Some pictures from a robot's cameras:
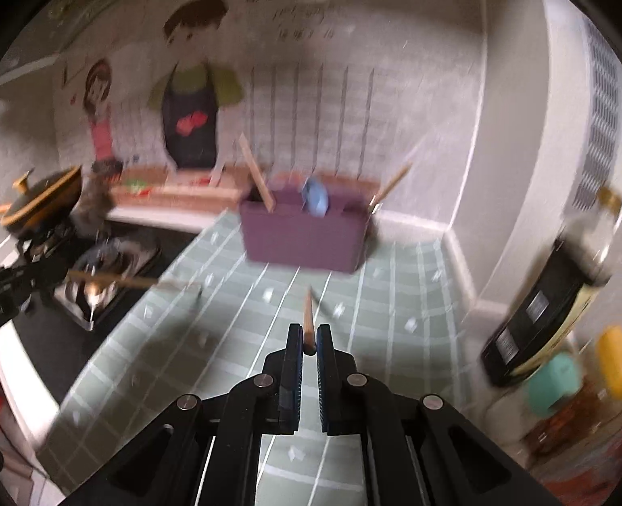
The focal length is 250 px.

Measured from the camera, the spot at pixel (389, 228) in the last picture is 17.6 inches away.
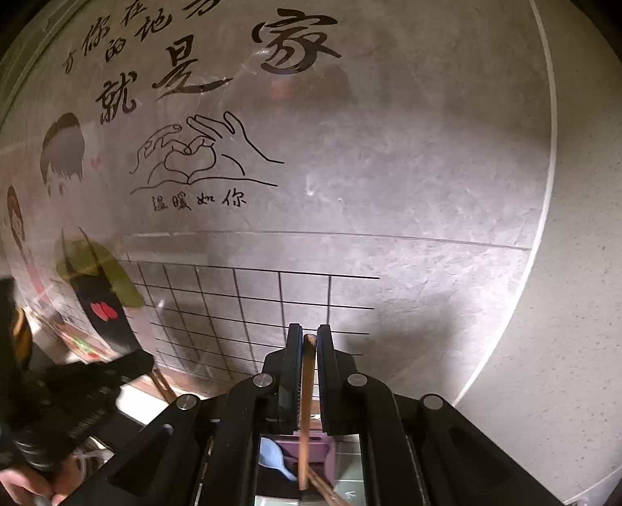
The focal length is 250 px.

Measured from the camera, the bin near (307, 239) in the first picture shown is 13.9 inches away.
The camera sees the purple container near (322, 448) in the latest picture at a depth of 9.1 inches.
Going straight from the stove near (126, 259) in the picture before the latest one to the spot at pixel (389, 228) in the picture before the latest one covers 19.8 inches.
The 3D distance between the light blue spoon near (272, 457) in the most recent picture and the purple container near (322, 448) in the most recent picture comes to 2.5 inches.
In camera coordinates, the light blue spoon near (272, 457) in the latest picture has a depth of 8.9 inches.
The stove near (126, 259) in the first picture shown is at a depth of 14.7 inches.
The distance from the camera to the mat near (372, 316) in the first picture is 12.4 inches.
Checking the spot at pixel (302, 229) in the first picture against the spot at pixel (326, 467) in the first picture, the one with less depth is the spot at pixel (326, 467) in the first picture.
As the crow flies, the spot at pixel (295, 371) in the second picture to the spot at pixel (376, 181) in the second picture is 5.1 inches.
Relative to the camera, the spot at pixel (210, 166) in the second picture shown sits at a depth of 6.6 inches.
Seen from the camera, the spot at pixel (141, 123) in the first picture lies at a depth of 17.5 inches.
